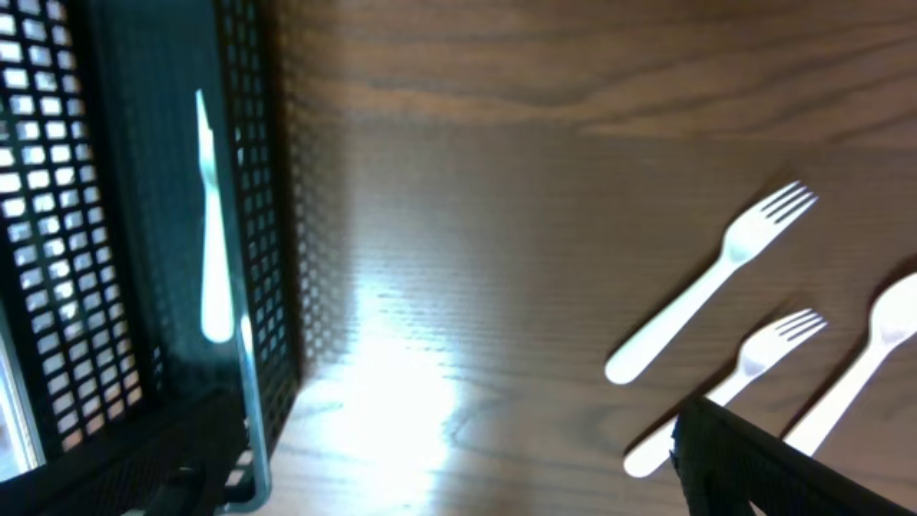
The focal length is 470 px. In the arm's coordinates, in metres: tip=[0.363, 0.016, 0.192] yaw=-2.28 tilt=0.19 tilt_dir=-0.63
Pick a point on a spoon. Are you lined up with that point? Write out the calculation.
Spoon: pixel (893, 317)
Going straight down, the gripper lands at: (461, 235)
Offset right in the image ~ 0.272 m
Offset up in the image ~ -0.048 m
Image right, in the arm's axes = (cos(yaw), sin(yaw)) = (cos(-2.28), sin(-2.28)) = (-0.651, -0.759)
Image up, in the arm's axes = (-sin(yaw), cos(yaw)) = (0.759, -0.651)
Move = offset right * image right + offset up * image up = 0.272 * (-0.651, -0.759) + (-0.048) * (0.759, -0.651) = (-0.214, -0.175) m
Target = tip + move = (0.363, 0.016) + (-0.214, -0.175) = (0.149, -0.159) m
Length of the move = sqrt((-0.214)**2 + (-0.175)**2) = 0.276 m
Lined up (within 0.02 m)? 0.276 >= 0.02, so no
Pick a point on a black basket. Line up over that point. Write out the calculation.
Black basket: pixel (109, 62)
Going straight down, the gripper lands at: (461, 235)
Offset right in the image ~ -0.207 m
Offset up in the image ~ 0.103 m
Image right, in the arm's axes = (cos(yaw), sin(yaw)) = (cos(-2.28), sin(-2.28)) = (-0.651, -0.759)
Image up, in the arm's axes = (-sin(yaw), cos(yaw)) = (0.759, -0.651)
Move = offset right * image right + offset up * image up = -0.207 * (-0.651, -0.759) + 0.103 * (0.759, -0.651) = (0.213, 0.090) m
Target = tip + move = (0.363, 0.016) + (0.213, 0.090) = (0.576, 0.106) m
Length of the move = sqrt(0.213**2 + 0.090**2) = 0.231 m
Lined up to begin with (within 0.02 m)? 0.231 >= 0.02, so no
